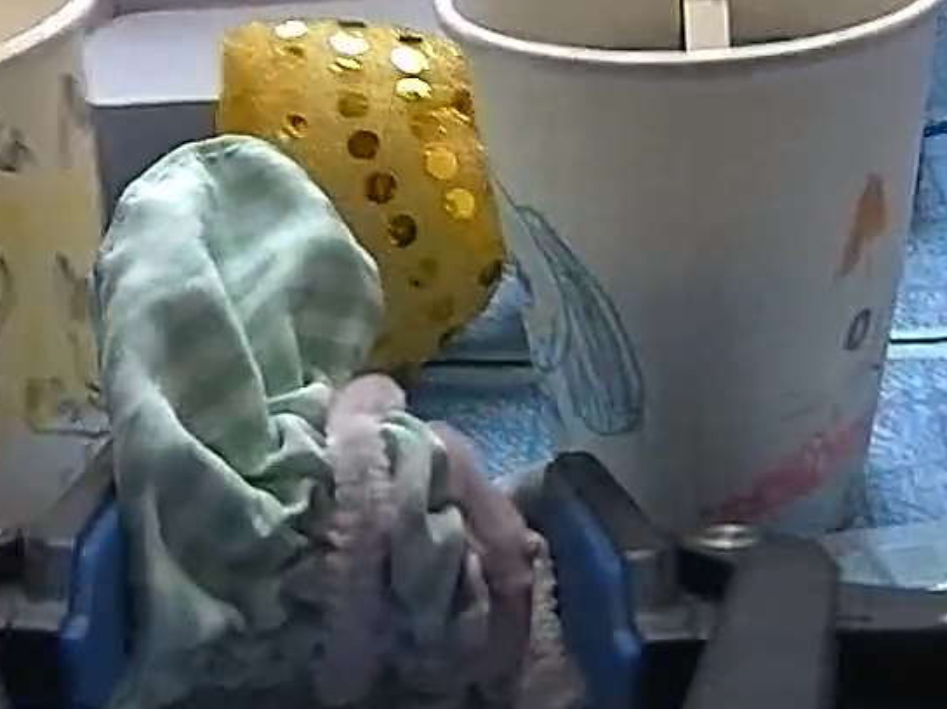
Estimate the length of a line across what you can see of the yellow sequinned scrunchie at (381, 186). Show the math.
Actual span ~ 7.1 cm
Edge pixels: (291, 16), (479, 317)
Apparent span = sqrt((479 - 291)**2 + (317 - 16)**2) = 355 px
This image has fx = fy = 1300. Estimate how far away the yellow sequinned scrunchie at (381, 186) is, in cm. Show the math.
Distance from the camera = focal length * actual span / apparent span = 1300 * 7.1 / 355 = 26.0 cm
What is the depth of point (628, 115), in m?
0.16
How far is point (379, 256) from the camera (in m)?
0.24
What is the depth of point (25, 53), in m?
0.20
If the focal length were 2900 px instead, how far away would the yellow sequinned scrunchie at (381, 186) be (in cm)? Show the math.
Distance from the camera = focal length * actual span / apparent span = 2900 * 7.1 / 355 = 58.0 cm
